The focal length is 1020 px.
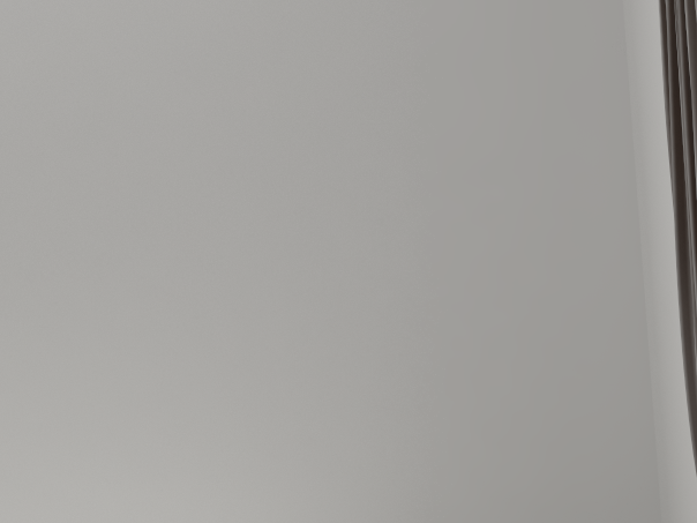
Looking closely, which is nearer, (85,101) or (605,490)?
(605,490)

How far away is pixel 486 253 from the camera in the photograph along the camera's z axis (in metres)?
3.86

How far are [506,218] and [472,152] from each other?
0.92 feet

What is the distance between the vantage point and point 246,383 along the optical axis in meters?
3.90

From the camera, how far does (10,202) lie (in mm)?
4015

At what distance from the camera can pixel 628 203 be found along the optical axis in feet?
12.6

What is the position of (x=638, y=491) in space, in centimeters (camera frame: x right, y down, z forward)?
(107, 85, 376)

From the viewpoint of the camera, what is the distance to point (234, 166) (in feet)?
13.0

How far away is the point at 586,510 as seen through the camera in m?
3.77

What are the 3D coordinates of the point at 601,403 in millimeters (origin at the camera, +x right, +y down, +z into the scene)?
(940, 527, 3793)

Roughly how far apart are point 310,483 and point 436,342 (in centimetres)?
71

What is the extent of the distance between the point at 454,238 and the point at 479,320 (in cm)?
32

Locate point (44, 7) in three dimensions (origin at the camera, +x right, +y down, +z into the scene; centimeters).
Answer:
(-120, -100, 406)

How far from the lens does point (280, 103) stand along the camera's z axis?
3961 mm

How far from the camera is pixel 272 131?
3.96m

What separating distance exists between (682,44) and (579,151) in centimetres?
131

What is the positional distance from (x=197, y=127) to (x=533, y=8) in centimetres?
136

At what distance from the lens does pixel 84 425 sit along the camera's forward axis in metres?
3.93

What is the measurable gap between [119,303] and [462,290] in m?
1.32
